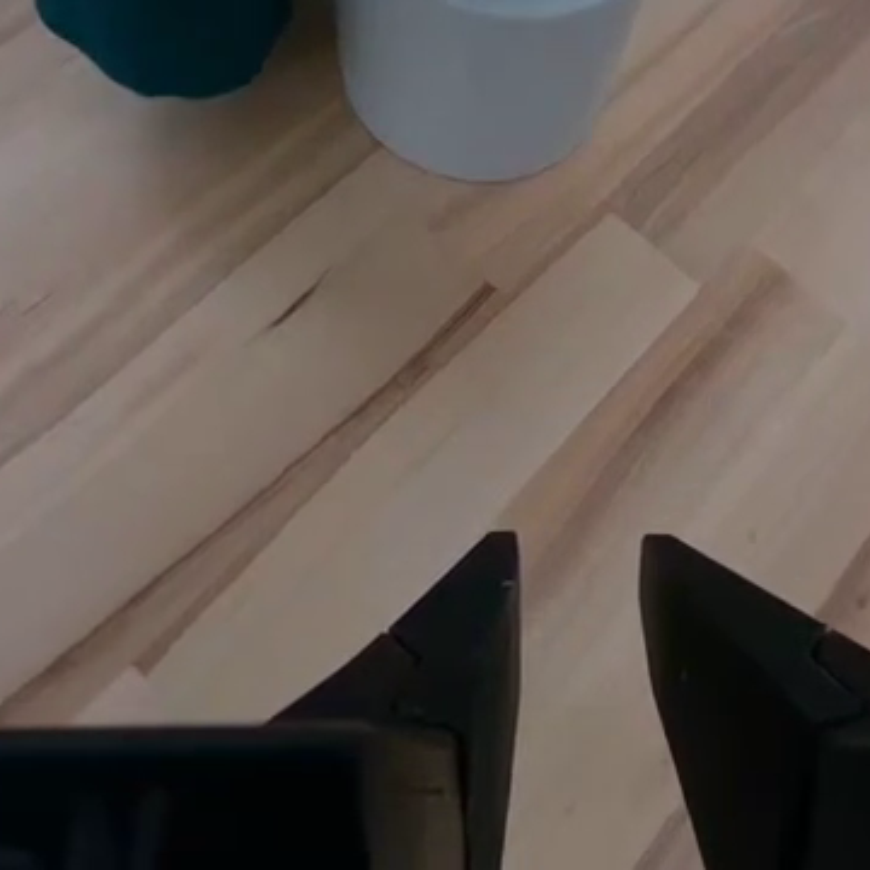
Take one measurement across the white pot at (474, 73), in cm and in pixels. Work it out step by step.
Real size ≈ 8.3 cm
Edge pixels: (349, 90), (605, 90)
Size in the image = 605 - 349 = 256 px
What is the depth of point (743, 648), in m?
0.070
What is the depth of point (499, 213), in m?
0.264
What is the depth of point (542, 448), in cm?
24.4
